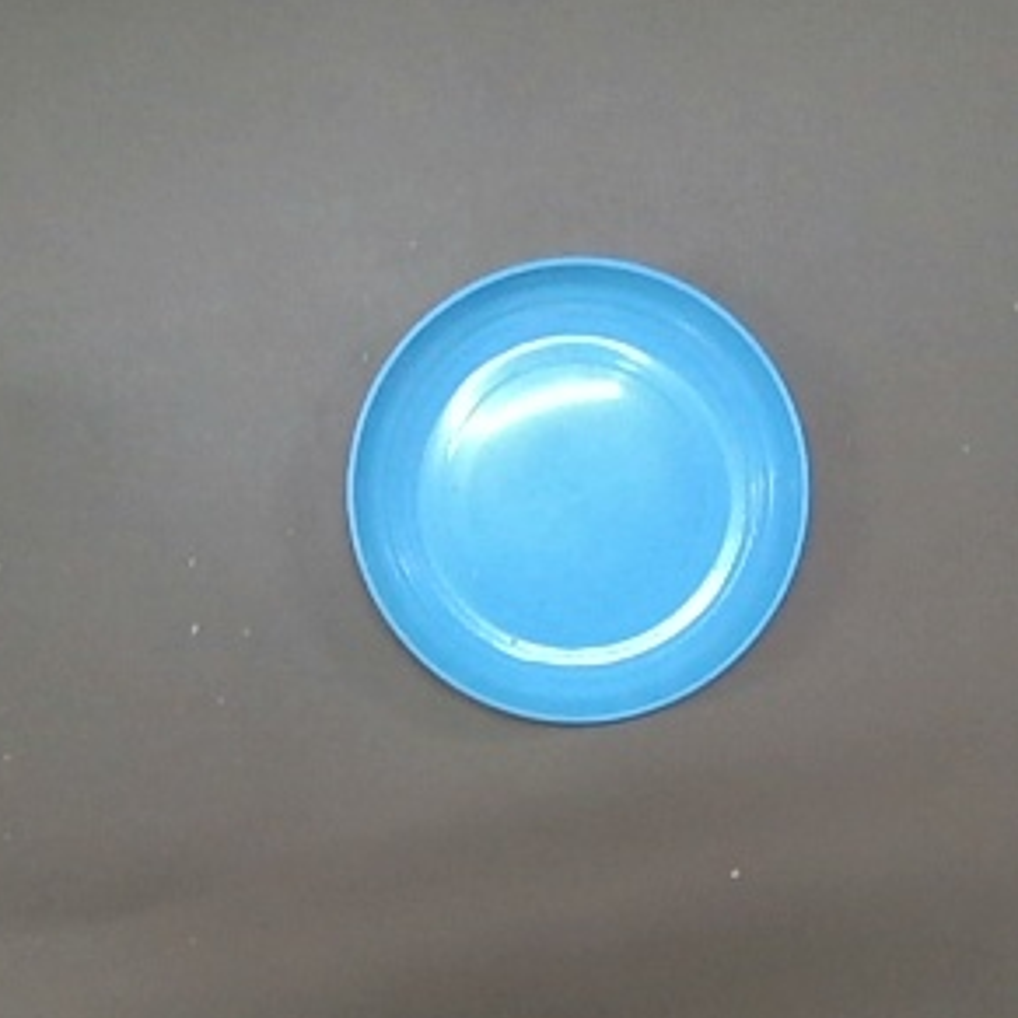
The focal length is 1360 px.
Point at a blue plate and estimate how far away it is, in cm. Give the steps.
Position in the image: (582, 467)
Edge pixels: (577, 260), (577, 722)
Span in pixels = 722 - 260 = 462 px
Real span ≈ 19.9 cm
Depth = focal length * real span / span in pixels = 1360 * 19.9 / 462 = 58.6 cm
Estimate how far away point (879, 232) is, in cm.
59.9
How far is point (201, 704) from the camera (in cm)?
61.2
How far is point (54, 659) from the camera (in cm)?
60.7
